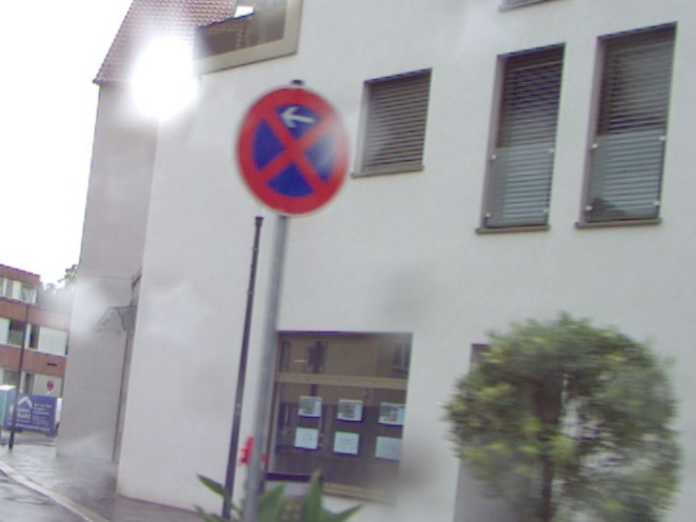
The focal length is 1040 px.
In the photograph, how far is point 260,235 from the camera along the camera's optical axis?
645 inches

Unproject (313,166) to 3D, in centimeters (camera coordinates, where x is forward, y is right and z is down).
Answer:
(503, -19, -42)

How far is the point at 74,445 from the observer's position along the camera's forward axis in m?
29.4

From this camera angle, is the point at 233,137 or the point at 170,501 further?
the point at 170,501

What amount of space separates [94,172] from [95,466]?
9.65 metres

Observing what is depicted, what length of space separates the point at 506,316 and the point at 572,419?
34.3 feet

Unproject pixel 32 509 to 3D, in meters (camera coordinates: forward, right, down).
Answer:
(13.55, -4.31, 3.27)

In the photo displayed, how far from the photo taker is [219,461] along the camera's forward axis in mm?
16352

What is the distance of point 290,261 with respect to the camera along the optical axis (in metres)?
16.3

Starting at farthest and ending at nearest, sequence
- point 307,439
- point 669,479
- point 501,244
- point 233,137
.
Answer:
1. point 307,439
2. point 501,244
3. point 233,137
4. point 669,479

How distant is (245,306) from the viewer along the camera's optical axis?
656 inches

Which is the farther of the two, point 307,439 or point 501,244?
point 307,439

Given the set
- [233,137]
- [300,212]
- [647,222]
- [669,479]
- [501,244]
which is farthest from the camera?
[501,244]

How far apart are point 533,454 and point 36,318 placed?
68.1 m

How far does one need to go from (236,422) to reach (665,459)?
486 inches

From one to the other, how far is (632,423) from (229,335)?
13474mm

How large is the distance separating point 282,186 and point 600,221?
9602 millimetres

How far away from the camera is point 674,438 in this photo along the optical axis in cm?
363

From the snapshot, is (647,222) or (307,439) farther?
(307,439)

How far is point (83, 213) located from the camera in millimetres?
30375

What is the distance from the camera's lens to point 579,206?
45.7ft

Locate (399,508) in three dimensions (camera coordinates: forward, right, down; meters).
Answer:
(14.39, 0.67, 3.26)

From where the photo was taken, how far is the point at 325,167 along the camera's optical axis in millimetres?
5070
